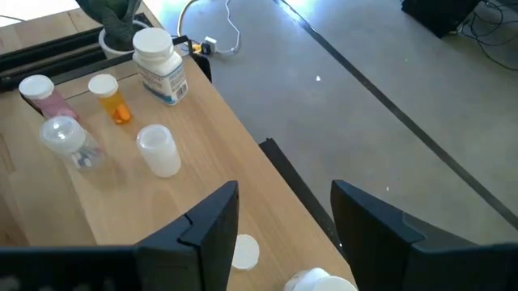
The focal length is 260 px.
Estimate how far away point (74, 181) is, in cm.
27.7
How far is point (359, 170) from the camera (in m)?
1.47
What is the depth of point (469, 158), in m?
1.64
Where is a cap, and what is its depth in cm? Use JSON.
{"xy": [36, 85], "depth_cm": 25.7}
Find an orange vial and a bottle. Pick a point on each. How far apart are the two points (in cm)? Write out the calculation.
Orange vial: pixel (103, 85), depth ≈ 26.7 cm
Bottle: pixel (159, 61), depth ≈ 28.0 cm
Gap across the image ≈ 6.0 cm
Depth gap = 28.0 - 26.7 = 1.3 cm
Straight-line distance = sqrt(gap across the image^2 + depth gap^2) = sqrt(6.0^2 + 1.3^2) = 6.1 cm
